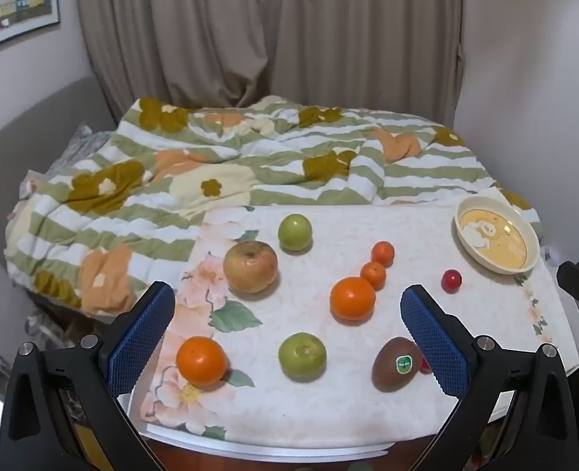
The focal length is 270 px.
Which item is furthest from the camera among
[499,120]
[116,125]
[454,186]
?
[116,125]

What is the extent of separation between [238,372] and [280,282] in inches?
5.62

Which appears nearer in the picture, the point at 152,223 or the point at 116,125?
the point at 152,223

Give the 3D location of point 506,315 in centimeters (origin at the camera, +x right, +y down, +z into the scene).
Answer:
(33.3, 13.5, 29.9)

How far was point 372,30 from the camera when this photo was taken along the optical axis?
104.2 cm

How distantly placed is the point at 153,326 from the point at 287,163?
0.849 m

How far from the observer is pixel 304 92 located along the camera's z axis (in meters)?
1.390

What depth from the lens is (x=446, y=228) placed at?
17.14 inches

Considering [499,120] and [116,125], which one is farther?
[116,125]

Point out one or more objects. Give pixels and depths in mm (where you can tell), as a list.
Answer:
- green striped flowered quilt (226, 168): 840 mm
- white floral tablecloth (291, 399): 263 mm
- yellow cartoon (528, 242)
- yellowish apple (250, 266): 327 mm
- sticker (398, 364): 245 mm

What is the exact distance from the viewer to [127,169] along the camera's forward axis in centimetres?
84.5

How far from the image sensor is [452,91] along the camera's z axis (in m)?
1.141

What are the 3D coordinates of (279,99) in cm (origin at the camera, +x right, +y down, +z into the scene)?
(-5.4, -71.9, 129.1)

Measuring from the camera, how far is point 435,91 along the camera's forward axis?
4.144 feet

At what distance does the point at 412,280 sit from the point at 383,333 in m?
0.099

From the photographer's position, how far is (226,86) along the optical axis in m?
1.261

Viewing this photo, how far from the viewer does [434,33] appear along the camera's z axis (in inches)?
39.24

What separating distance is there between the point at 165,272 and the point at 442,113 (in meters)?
1.610
